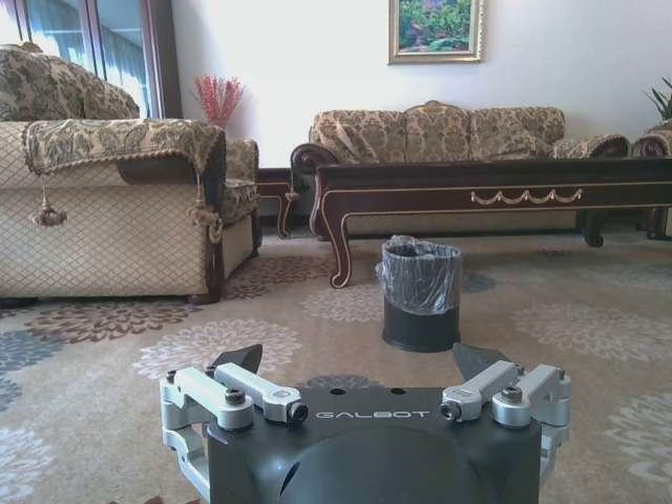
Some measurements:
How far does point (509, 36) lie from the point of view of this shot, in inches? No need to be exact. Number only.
135

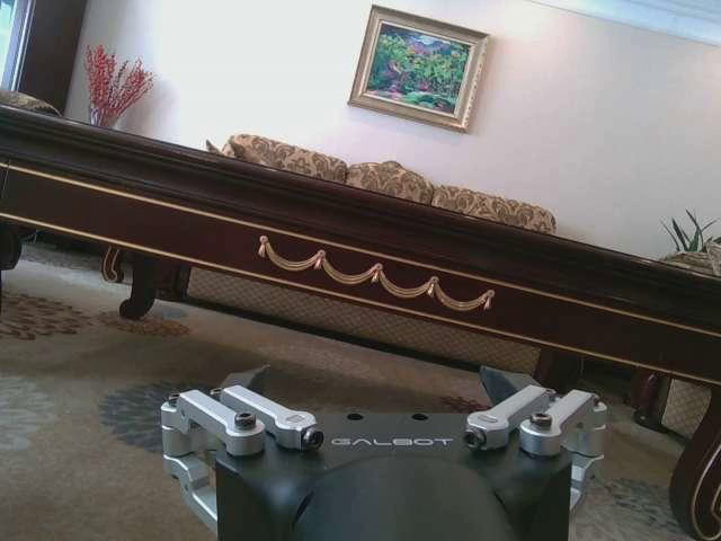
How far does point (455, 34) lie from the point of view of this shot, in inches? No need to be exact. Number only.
111

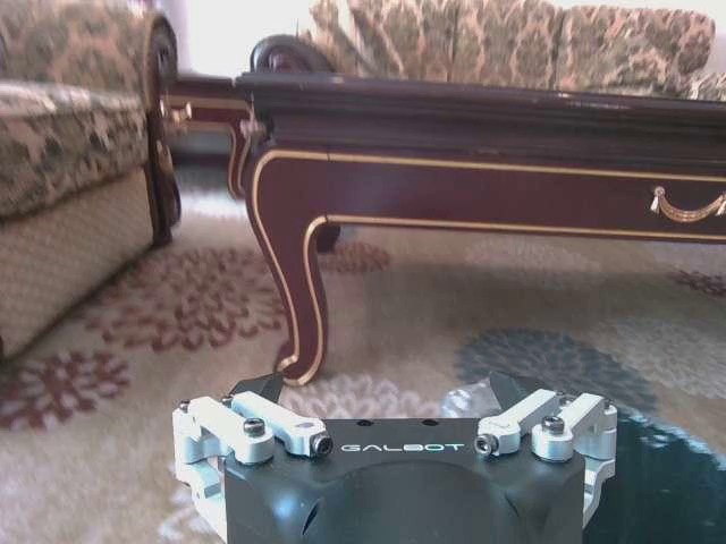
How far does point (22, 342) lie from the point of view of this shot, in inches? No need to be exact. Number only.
30

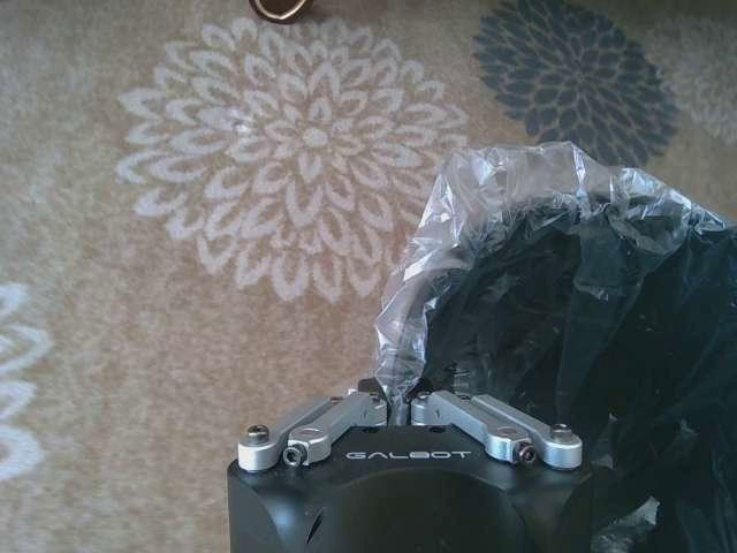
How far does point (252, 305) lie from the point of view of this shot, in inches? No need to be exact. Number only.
19

